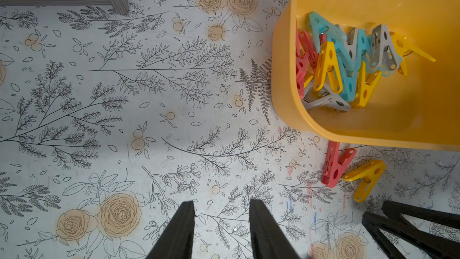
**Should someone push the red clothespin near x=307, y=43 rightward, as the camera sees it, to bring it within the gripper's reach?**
no

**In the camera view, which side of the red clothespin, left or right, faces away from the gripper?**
right

